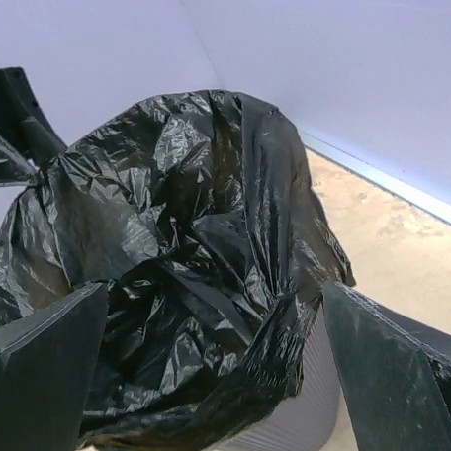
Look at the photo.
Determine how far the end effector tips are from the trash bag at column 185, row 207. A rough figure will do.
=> Approximately 14 cm.
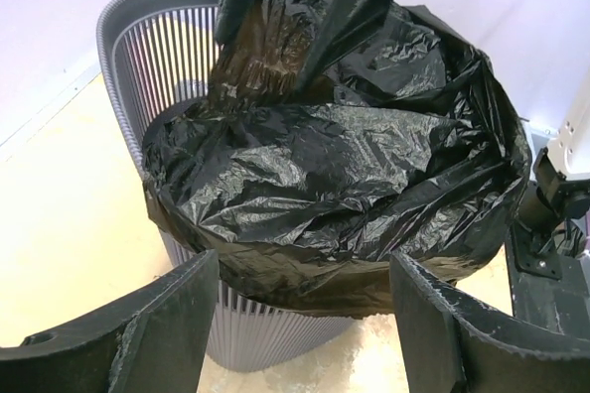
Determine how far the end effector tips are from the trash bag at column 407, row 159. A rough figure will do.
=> Approximately 9 cm.
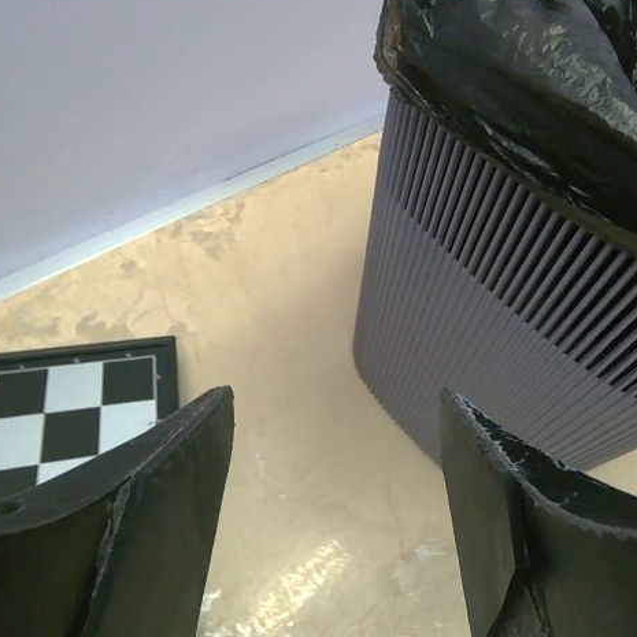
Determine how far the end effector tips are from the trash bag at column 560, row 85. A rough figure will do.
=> Approximately 12 cm.
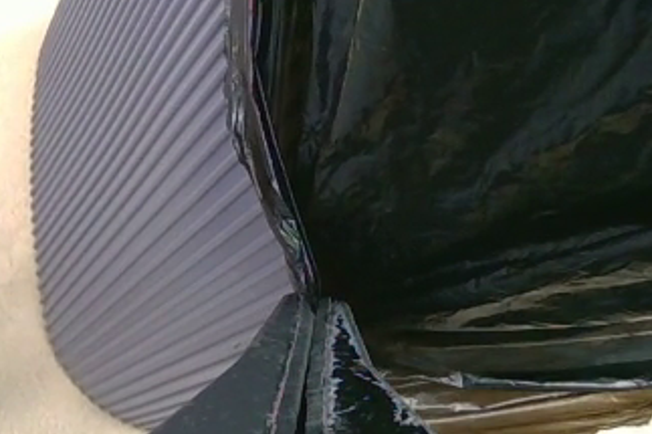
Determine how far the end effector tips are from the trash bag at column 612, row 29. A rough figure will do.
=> Approximately 8 cm.
